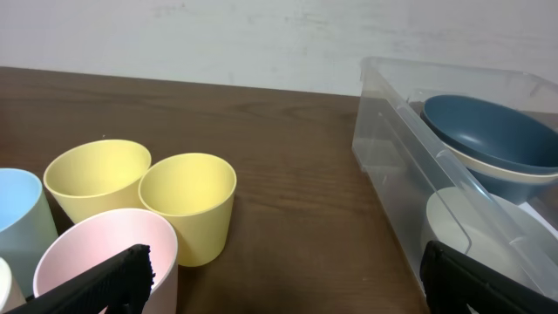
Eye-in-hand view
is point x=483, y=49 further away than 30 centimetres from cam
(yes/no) yes
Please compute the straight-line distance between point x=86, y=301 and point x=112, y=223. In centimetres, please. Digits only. 15.6
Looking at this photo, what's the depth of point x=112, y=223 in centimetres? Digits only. 20.1
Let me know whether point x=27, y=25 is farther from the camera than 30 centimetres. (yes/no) yes
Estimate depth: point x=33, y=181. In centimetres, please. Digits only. 21.8
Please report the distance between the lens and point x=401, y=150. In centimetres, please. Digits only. 28.6
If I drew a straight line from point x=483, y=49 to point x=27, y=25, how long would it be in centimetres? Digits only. 88.7
